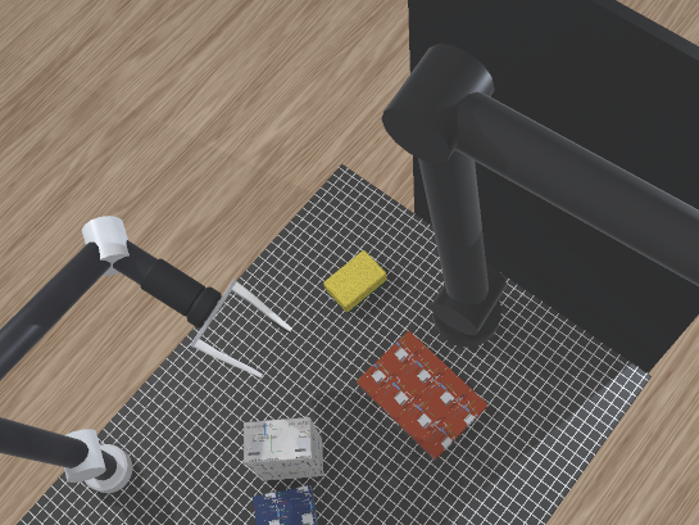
Q: the box at (284, 448) or the surface at (357, 295) nearer to camera
a. the surface at (357, 295)
b. the box at (284, 448)
A: b
Q: For my depth test, please say which of the book at (422, 394) and the surface at (223, 279) is the farther object.
a. the book at (422, 394)
b. the surface at (223, 279)
A: b
Q: Which is at a greater distance from the camera, the surface at (92, 437) or the surface at (266, 272)?
a. the surface at (266, 272)
b. the surface at (92, 437)
A: a
Q: Camera-to-surface at (367, 380) range?
a. 2.57 metres
b. 4.45 metres
c. 1.48 metres
d. 0.86 metres
A: c
